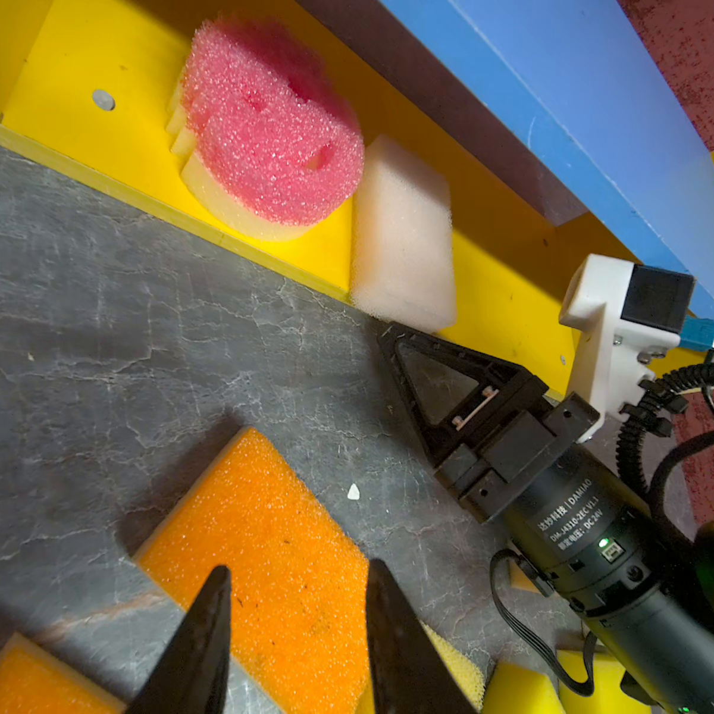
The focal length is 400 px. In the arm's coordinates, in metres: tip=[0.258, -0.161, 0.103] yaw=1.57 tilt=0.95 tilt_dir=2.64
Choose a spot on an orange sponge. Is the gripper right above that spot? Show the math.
Orange sponge: at (250, 519)
Going straight down, the gripper lands at: (183, 554)
Offset right in the image ~ 0.028 m
Offset up in the image ~ 0.011 m
Image right, in the arm's axes = (cos(yaw), sin(yaw)) = (cos(1.57), sin(1.57)) = (0.001, 1.000)
Image up, in the arm's axes = (-sin(yaw), cos(yaw)) = (-1.000, 0.001)
Move = offset right * image right + offset up * image up = 0.028 * (0.001, 1.000) + 0.011 * (-1.000, 0.001) = (-0.011, 0.028) m
Goal = tip + move = (0.258, -0.161) + (-0.011, 0.028) = (0.247, -0.133) m
Length of the move = sqrt((-0.011)**2 + 0.028**2) = 0.030 m
Lined up (within 0.02 m)? 0.030 >= 0.02, so no
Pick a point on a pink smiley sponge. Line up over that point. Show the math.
Pink smiley sponge: at (269, 140)
Going straight down, the gripper lands at: (183, 554)
Offset right in the image ~ 0.015 m
Offset up in the image ~ 0.168 m
Image right, in the arm's axes = (cos(yaw), sin(yaw)) = (cos(1.57), sin(1.57)) = (0.001, 1.000)
Image up, in the arm's axes = (-sin(yaw), cos(yaw)) = (-1.000, 0.001)
Move = offset right * image right + offset up * image up = 0.015 * (0.001, 1.000) + 0.168 * (-1.000, 0.001) = (-0.168, 0.015) m
Goal = tip + move = (0.258, -0.161) + (-0.168, 0.015) = (0.090, -0.146) m
Length of the move = sqrt((-0.168)**2 + 0.015**2) = 0.169 m
Lined up before the move (within 0.02 m)? 0.169 >= 0.02, so no
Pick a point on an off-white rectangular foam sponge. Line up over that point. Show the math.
Off-white rectangular foam sponge: at (404, 254)
Going straight down, the gripper lands at: (183, 554)
Offset right in the image ~ 0.117 m
Offset up in the image ~ 0.151 m
Image right, in the arm's axes = (cos(yaw), sin(yaw)) = (cos(1.57), sin(1.57)) = (0.001, 1.000)
Image up, in the arm's axes = (-sin(yaw), cos(yaw)) = (-1.000, 0.001)
Move = offset right * image right + offset up * image up = 0.117 * (0.001, 1.000) + 0.151 * (-1.000, 0.001) = (-0.151, 0.117) m
Goal = tip + move = (0.258, -0.161) + (-0.151, 0.117) = (0.107, -0.044) m
Length of the move = sqrt((-0.151)**2 + 0.117**2) = 0.191 m
Lined up before the move (within 0.02 m)? 0.191 >= 0.02, so no
